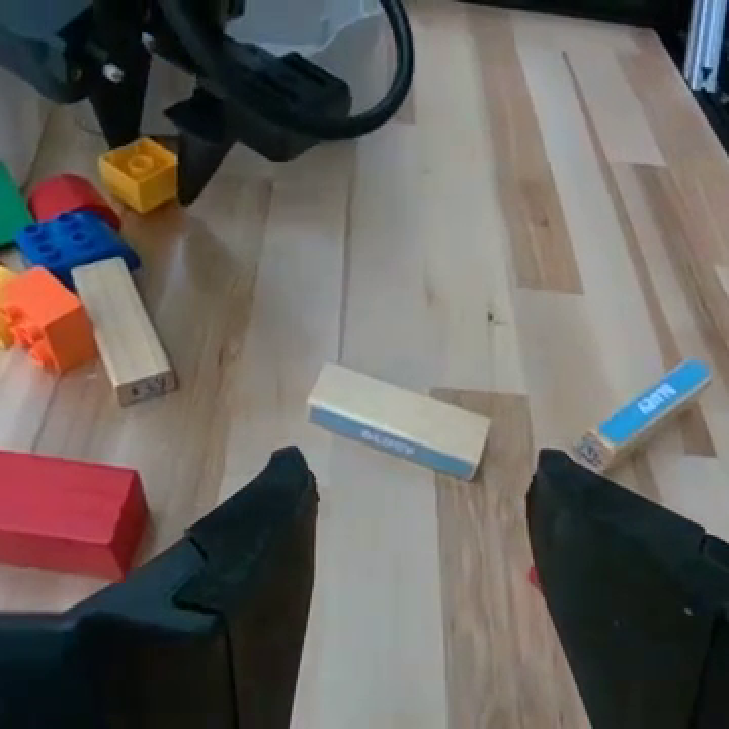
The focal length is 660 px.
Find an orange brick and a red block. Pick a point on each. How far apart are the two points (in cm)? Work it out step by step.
Orange brick: pixel (43, 312), depth ~ 26.8 cm
Red block: pixel (43, 513), depth ~ 21.5 cm
Gap across the image ~ 7.5 cm
Depth gap = 26.8 - 21.5 = 5.3 cm
Total distance = sqrt(gap across the image**2 + depth gap**2) = sqrt(7.5**2 + 5.3**2) = 9.2 cm
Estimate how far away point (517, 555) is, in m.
0.258
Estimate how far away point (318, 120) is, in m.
0.268
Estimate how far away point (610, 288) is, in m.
0.364
